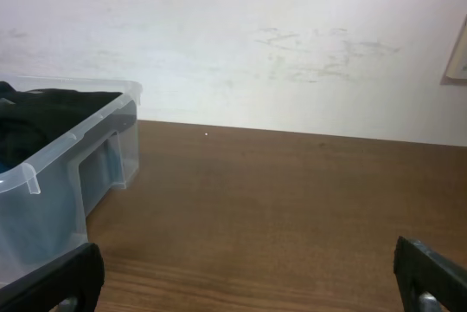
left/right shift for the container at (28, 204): left: 17.5 cm
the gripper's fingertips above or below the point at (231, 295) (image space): above
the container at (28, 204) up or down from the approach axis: down
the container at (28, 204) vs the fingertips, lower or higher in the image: higher
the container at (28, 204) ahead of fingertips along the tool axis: 12.1 cm
